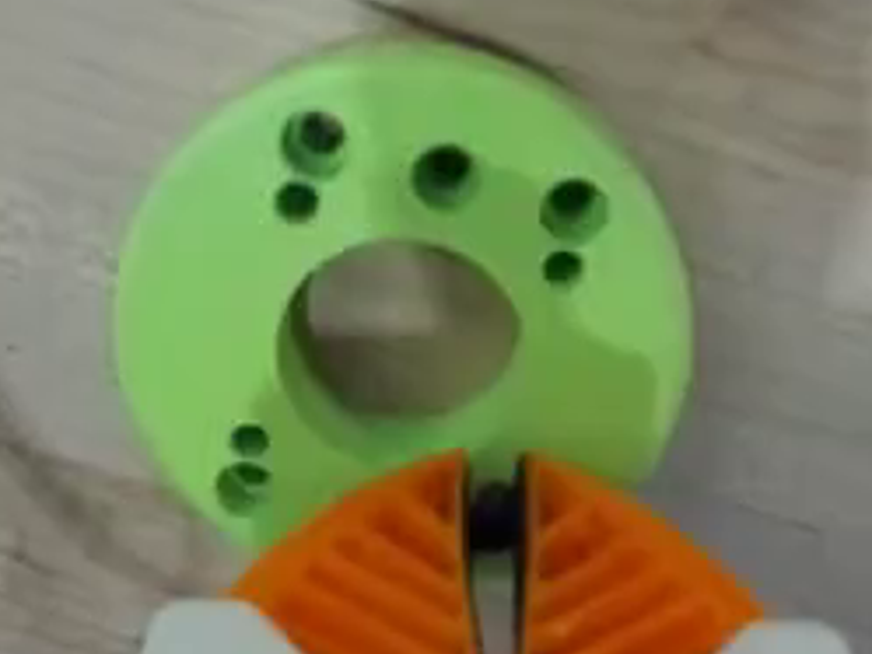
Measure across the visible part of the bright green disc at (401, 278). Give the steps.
Actual size ≈ 8.5 cm
Edge pixels: (115, 327), (671, 233)
Size in pixels = √((671 - 115)² + (327 - 233)²) = 564 px
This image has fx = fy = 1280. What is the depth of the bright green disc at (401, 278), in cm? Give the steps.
Distance from the camera = focal length · actual size / size in pixels = 1280 · 8.5 / 564 = 19.3 cm
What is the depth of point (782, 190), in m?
0.204
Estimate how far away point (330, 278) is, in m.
0.210
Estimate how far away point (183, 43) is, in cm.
19.6
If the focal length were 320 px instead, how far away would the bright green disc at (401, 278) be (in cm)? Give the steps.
Distance from the camera = focal length · actual size / size in pixels = 320 · 8.5 / 564 = 4.8 cm
